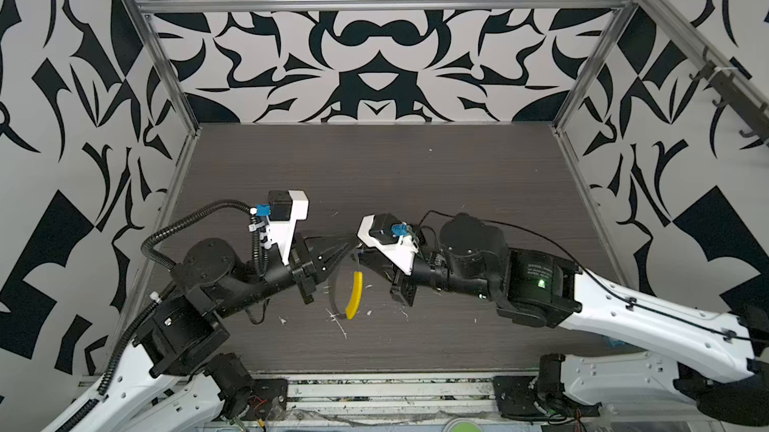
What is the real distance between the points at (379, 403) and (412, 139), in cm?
73.4
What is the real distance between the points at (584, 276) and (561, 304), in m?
0.050
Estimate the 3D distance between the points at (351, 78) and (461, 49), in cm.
31.8
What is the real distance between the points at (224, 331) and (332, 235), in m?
0.179
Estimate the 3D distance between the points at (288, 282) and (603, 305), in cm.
36.8
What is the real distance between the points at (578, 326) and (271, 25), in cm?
92.3
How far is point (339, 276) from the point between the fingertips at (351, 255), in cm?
4.3
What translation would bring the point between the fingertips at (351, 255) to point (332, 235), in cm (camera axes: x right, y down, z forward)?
-2.6, -4.0, -5.3
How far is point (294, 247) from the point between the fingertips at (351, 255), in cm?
11.3
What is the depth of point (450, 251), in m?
0.435
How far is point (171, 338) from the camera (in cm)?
45.6
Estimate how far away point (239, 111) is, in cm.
123.7
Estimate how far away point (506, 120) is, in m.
1.277
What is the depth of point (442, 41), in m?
1.061
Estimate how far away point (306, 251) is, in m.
0.508
